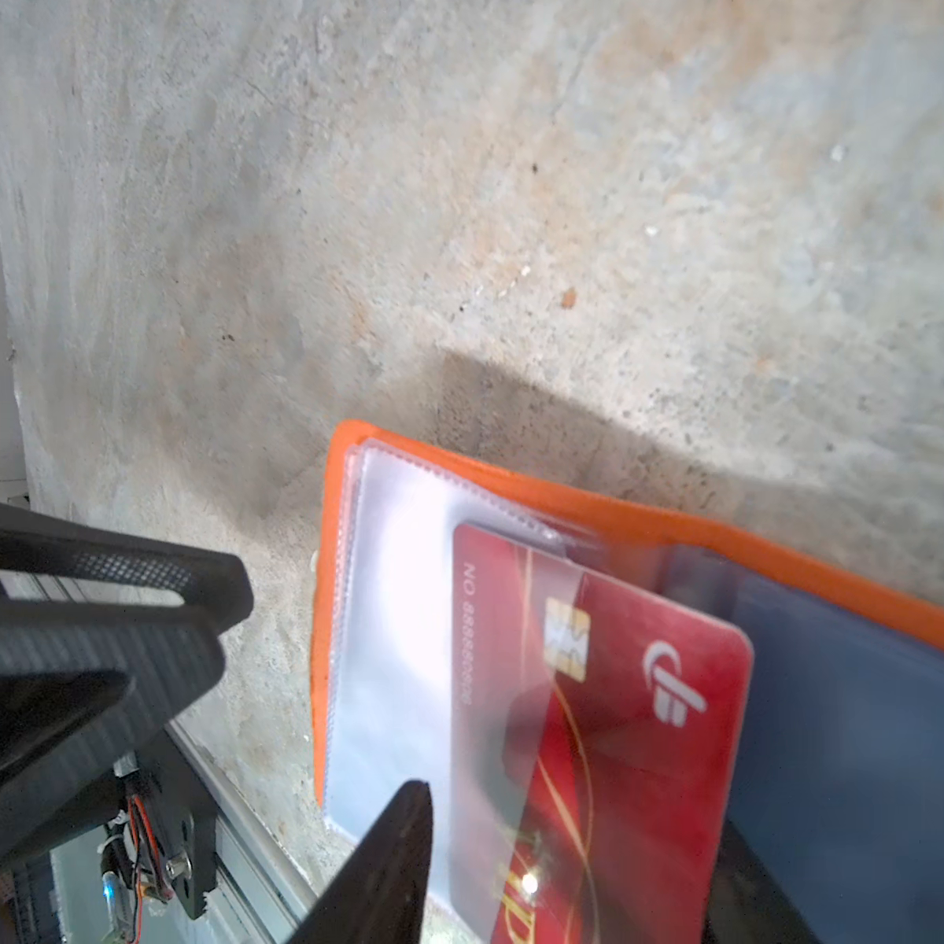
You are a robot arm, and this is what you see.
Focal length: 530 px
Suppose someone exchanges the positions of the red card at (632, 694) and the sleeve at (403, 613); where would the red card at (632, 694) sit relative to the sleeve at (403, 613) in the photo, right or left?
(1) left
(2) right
1
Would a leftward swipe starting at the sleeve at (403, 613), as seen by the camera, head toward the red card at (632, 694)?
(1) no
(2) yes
1
